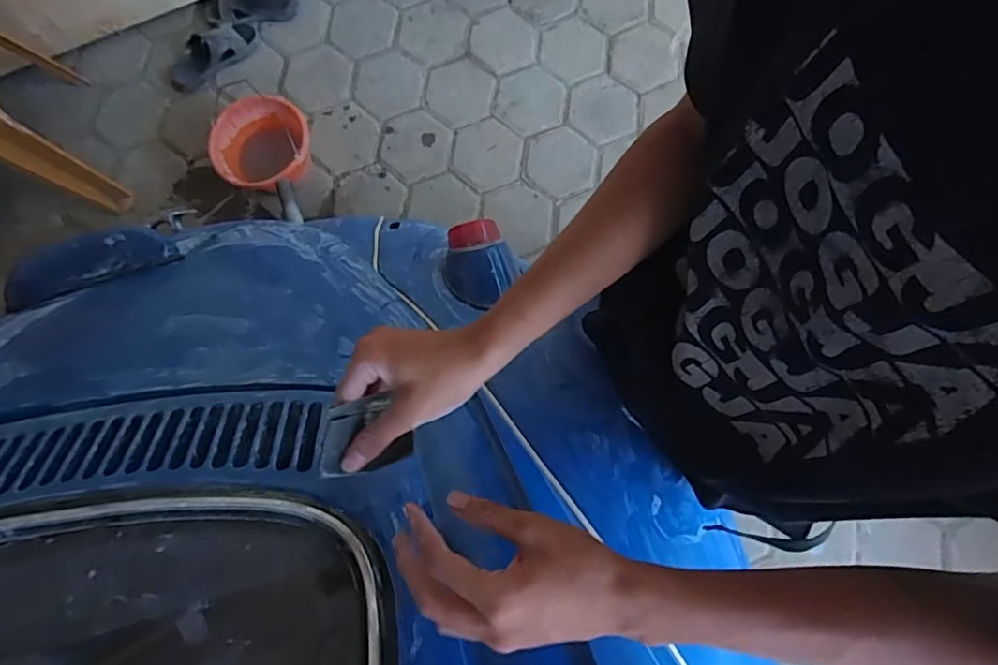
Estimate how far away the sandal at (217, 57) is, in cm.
160.6
